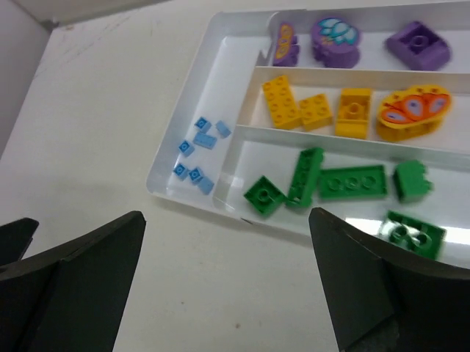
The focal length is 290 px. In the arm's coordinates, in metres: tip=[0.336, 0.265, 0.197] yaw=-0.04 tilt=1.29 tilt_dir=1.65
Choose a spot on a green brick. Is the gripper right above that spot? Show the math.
Green brick: pixel (305, 176)
Where the gripper would land: (294, 256)
Error right in the picture ≈ 0.023 m
Error up in the picture ≈ 0.075 m
Picture right, in the arm's axes = (cos(yaw), sin(yaw)) = (cos(-0.04), sin(-0.04)) = (0.999, -0.040)
Picture up, in the arm's axes = (-sin(yaw), cos(yaw)) = (0.040, 0.999)
Move = error right * picture right + error up * picture up = 0.023 * (0.999, -0.040) + 0.075 * (0.040, 0.999) = (0.026, 0.074) m
Goal = tip + move = (0.336, 0.265) + (0.026, 0.074) = (0.362, 0.339) m
Length of the move = sqrt(0.026^2 + 0.074^2) = 0.078 m
Lined up (within 0.02 m)? 0.078 >= 0.02, so no
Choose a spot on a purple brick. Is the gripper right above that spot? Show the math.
Purple brick: pixel (416, 45)
Where the gripper would land: (294, 256)
Error right in the picture ≈ 0.150 m
Error up in the picture ≈ 0.200 m
Picture right, in the arm's axes = (cos(yaw), sin(yaw)) = (cos(-0.04), sin(-0.04)) = (0.999, -0.040)
Picture up, in the arm's axes = (-sin(yaw), cos(yaw)) = (0.040, 0.999)
Move = error right * picture right + error up * picture up = 0.150 * (0.999, -0.040) + 0.200 * (0.040, 0.999) = (0.158, 0.194) m
Goal = tip + move = (0.336, 0.265) + (0.158, 0.194) = (0.494, 0.459) m
Length of the move = sqrt(0.158^2 + 0.194^2) = 0.250 m
Lined up (within 0.02 m)? 0.250 >= 0.02, so no
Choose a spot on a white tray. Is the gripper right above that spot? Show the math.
White tray: pixel (229, 71)
Where the gripper would land: (294, 256)
Error right in the picture ≈ -0.068 m
Error up in the picture ≈ 0.255 m
Picture right, in the arm's axes = (cos(yaw), sin(yaw)) = (cos(-0.04), sin(-0.04)) = (0.999, -0.040)
Picture up, in the arm's axes = (-sin(yaw), cos(yaw)) = (0.040, 0.999)
Move = error right * picture right + error up * picture up = -0.068 * (0.999, -0.040) + 0.255 * (0.040, 0.999) = (-0.058, 0.257) m
Goal = tip + move = (0.336, 0.265) + (-0.058, 0.257) = (0.278, 0.522) m
Length of the move = sqrt((-0.058)^2 + 0.257^2) = 0.263 m
Lined up (within 0.02 m)? 0.263 >= 0.02, so no
